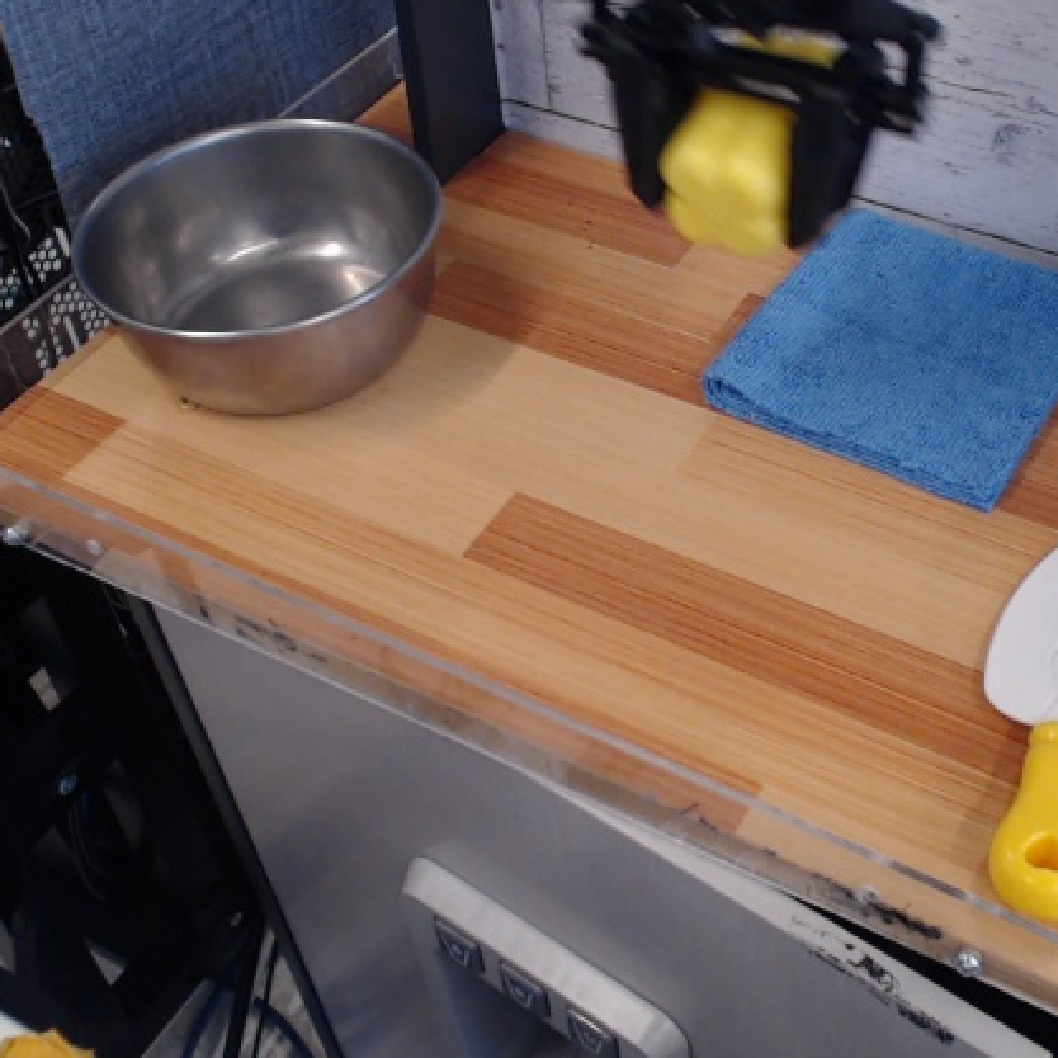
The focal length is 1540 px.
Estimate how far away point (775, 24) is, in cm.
39.7
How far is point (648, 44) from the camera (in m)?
0.42
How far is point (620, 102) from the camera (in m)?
0.43
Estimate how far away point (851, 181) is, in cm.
43.9
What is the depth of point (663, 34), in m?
0.43
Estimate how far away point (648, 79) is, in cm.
42.1
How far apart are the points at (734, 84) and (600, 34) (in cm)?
4.2
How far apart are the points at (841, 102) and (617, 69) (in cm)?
6.6
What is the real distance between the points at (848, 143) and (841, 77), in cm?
1.7
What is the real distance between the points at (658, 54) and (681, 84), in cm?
2.1
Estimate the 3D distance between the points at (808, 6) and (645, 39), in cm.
4.6
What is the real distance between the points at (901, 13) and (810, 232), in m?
0.06
